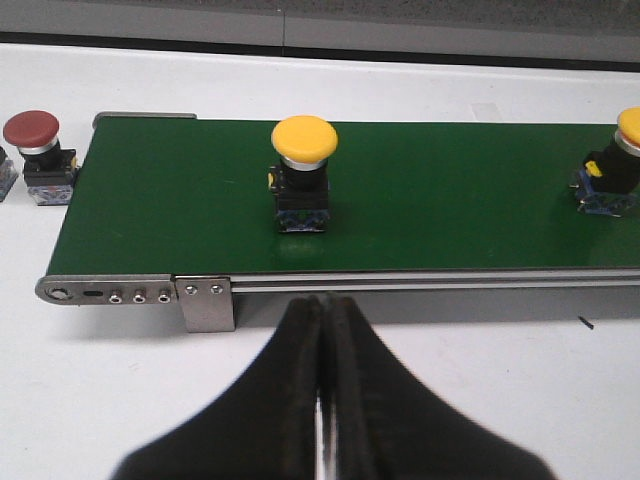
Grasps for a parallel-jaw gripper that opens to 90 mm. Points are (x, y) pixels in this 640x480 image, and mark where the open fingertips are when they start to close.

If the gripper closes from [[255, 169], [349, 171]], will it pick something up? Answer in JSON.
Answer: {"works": true}

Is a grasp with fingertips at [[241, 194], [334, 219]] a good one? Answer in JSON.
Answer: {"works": false, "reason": "slips"}

